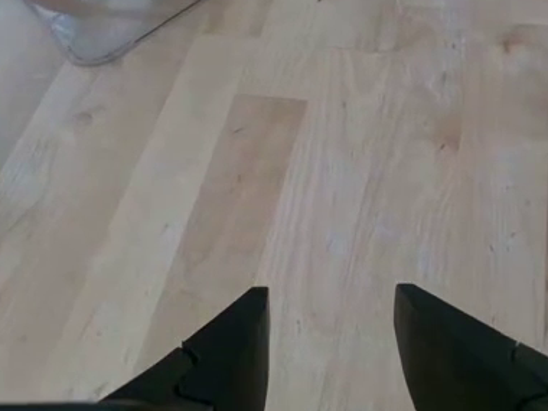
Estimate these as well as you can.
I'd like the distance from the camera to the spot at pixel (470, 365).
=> 0.07 meters
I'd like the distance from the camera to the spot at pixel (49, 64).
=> 0.35 meters
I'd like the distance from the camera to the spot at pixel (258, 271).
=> 0.24 meters
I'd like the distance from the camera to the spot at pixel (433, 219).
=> 0.24 meters
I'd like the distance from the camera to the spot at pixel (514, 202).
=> 0.24 meters
